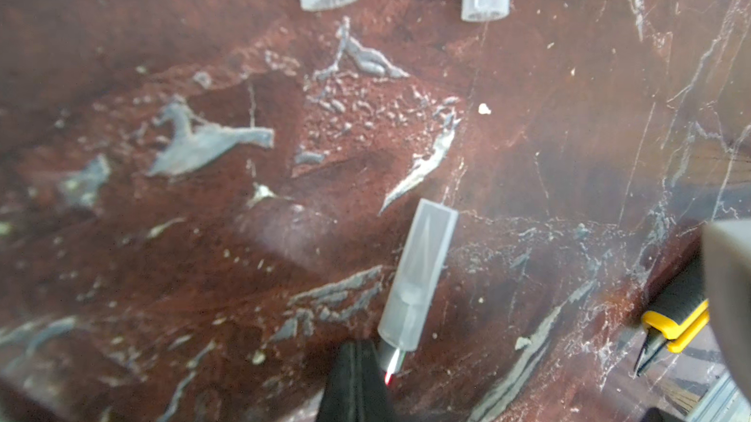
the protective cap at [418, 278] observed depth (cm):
9.9
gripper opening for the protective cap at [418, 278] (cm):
1.3
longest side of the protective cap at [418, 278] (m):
0.044
